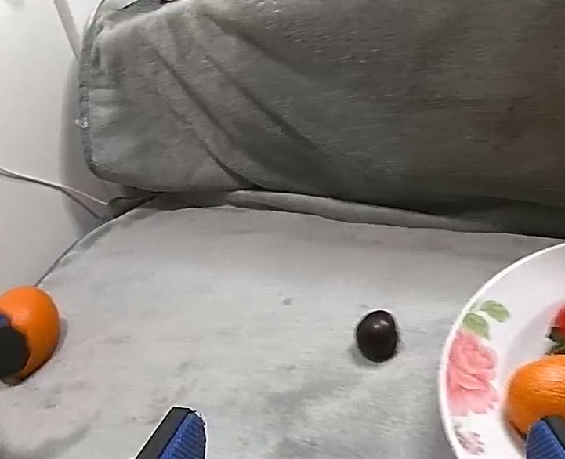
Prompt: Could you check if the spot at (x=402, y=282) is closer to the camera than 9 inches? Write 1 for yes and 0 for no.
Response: 0

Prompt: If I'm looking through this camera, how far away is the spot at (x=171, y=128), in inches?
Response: around 17.8 inches

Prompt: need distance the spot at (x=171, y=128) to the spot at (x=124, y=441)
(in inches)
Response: around 11.6 inches

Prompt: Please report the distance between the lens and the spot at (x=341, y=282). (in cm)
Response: around 30.5 centimetres

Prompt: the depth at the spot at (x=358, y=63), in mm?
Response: around 286 millimetres

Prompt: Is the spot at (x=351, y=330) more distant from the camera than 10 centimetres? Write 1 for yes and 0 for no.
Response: 1

